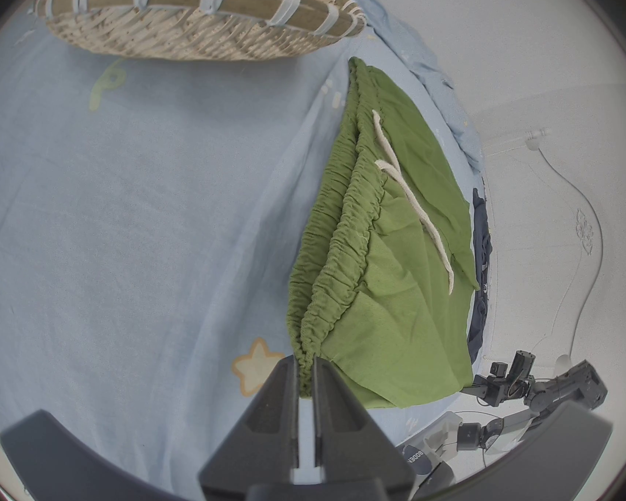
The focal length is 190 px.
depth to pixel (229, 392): 8.9 centimetres
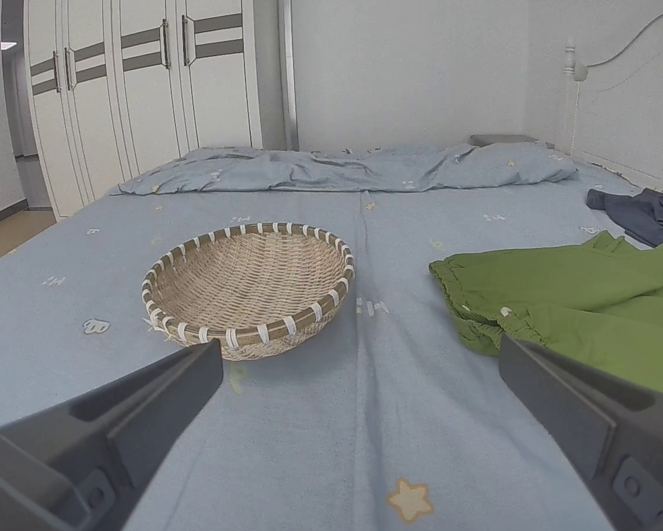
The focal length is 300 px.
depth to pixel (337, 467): 24.7 centimetres
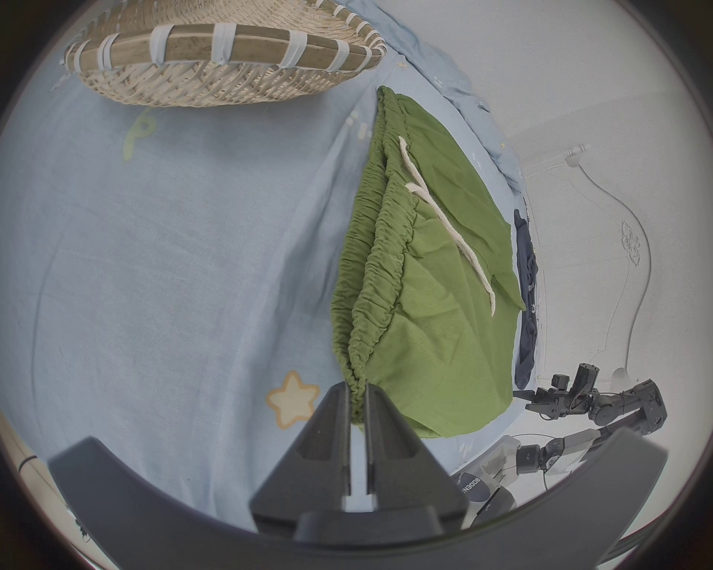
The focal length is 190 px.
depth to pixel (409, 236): 12.8 centimetres
